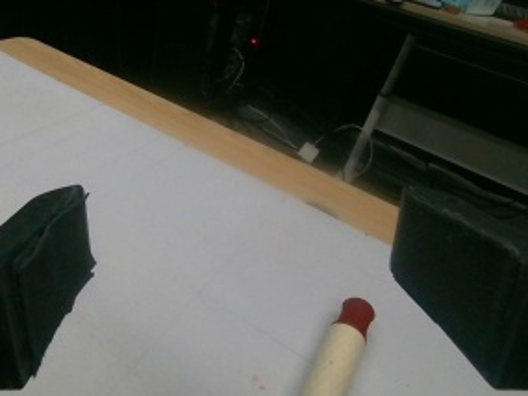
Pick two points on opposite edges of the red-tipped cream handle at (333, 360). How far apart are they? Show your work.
Physical span: about 2.4 cm
Opposite edges: (315, 353), (354, 369)
Span in the image = sqrt((354 - 315)^2 + (369 - 353)^2) = 42 px
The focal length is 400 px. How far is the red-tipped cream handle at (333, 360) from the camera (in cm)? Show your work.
Distance = focal length * physical span / span in the image = 400 * 2.4 / 42 = 22.9 cm
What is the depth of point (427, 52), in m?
1.36
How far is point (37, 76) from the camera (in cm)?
49.6
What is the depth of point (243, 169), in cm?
44.3
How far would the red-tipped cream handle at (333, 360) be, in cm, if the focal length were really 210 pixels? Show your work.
Distance = focal length * physical span / span in the image = 210 * 2.4 / 42 = 12.0 cm
